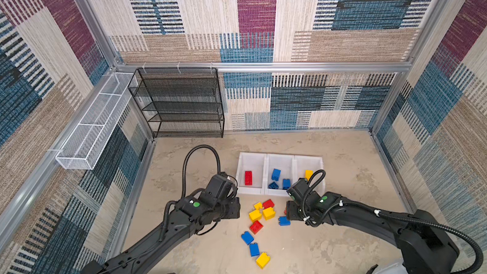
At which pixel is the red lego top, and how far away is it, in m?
(269, 204), 0.957 m
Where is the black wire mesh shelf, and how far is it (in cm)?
(172, 102), 111.3 cm
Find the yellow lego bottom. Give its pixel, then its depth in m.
(263, 260), 0.810 m
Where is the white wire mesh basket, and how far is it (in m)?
(83, 150), 0.712 m
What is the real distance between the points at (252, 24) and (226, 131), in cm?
54.8
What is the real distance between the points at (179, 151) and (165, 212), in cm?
67.4
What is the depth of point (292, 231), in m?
0.896
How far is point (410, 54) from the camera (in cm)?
93.4
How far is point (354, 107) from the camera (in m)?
1.164
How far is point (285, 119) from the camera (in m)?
1.215
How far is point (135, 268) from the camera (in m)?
0.432
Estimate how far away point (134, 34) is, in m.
0.862
